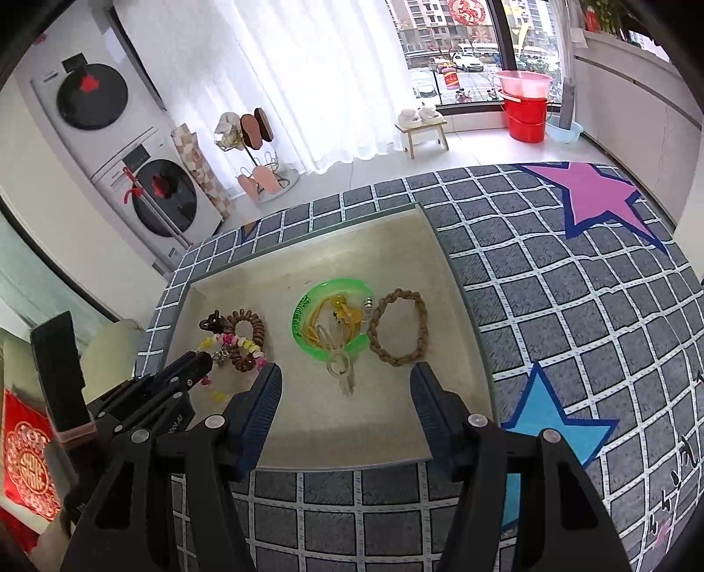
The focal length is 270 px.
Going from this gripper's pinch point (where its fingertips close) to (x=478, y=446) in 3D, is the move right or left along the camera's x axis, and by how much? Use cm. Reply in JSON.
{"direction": "right", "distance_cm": 3.7}

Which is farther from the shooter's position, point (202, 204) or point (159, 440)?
point (202, 204)

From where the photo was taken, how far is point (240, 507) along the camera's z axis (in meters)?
0.16

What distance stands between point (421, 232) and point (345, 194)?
0.14 m

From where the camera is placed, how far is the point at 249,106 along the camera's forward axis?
1.33m

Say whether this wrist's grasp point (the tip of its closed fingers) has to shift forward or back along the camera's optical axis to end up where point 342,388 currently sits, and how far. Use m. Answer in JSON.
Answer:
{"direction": "forward", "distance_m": 0.064}

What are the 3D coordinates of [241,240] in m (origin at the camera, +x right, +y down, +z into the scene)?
(-0.154, -0.090, 0.378)

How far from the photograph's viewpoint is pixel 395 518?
128 millimetres

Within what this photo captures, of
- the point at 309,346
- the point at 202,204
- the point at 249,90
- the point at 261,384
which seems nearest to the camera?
the point at 261,384

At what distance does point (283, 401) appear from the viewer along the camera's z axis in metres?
0.20

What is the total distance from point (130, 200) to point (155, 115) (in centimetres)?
77.3

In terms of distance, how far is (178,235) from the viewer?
108.7cm

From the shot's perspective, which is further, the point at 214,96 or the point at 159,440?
the point at 214,96

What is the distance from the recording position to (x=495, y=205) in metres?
0.25

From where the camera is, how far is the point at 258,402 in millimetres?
87

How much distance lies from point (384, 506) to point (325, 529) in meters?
0.04

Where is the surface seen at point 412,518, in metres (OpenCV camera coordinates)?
(0.043, 0.136, 0.125)

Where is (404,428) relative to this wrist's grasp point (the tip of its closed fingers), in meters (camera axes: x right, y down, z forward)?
(0.038, 0.049, 0.033)

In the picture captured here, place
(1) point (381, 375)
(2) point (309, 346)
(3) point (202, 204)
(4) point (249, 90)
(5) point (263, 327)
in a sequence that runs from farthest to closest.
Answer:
1. (3) point (202, 204)
2. (4) point (249, 90)
3. (5) point (263, 327)
4. (2) point (309, 346)
5. (1) point (381, 375)

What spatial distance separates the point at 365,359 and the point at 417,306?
0.190 feet

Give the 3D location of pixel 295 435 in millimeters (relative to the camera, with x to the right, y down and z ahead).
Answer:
(-37, 101, 183)

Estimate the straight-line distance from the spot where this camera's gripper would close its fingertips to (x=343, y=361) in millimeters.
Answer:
72

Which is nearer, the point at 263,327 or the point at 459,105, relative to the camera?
the point at 263,327

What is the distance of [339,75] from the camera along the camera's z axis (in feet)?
3.81

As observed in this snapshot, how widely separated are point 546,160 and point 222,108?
204.5 centimetres

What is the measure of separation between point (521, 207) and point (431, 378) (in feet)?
0.81

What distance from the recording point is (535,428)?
0.13 metres
